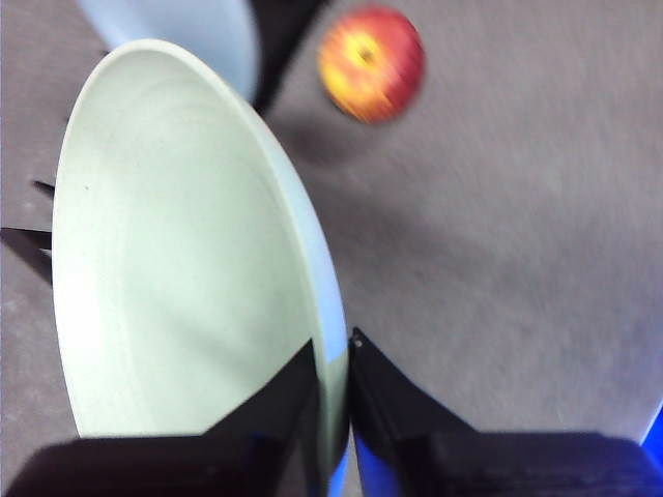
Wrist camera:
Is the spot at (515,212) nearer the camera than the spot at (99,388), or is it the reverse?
the spot at (99,388)

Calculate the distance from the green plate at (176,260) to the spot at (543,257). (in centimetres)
22.5 cm

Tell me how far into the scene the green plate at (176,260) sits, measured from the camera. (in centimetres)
19.9 cm

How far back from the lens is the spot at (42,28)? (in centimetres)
54.7 cm

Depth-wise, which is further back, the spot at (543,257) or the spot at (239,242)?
the spot at (543,257)

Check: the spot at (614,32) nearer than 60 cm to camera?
yep

